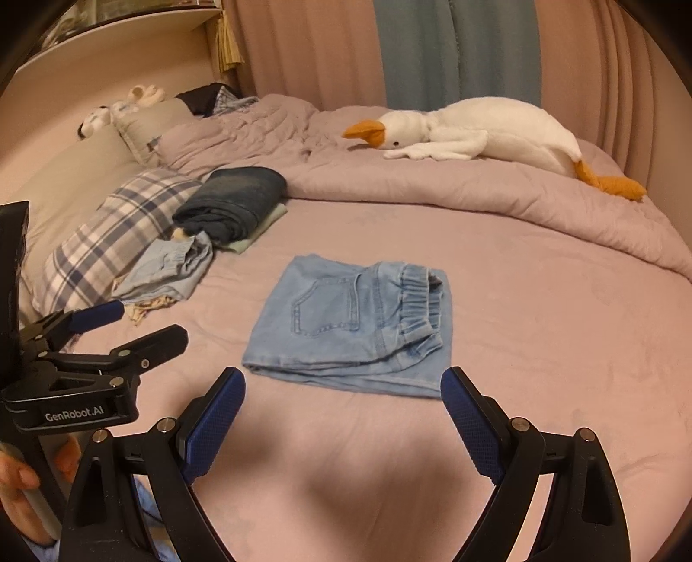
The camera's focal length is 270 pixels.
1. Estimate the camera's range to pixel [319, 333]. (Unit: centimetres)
28.2 cm
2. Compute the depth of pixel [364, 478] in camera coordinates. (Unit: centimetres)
19.8 cm
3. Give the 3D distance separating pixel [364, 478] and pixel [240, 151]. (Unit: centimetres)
90.5 cm
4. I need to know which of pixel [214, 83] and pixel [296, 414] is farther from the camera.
pixel [214, 83]
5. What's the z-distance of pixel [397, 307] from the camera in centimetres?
26.5 cm
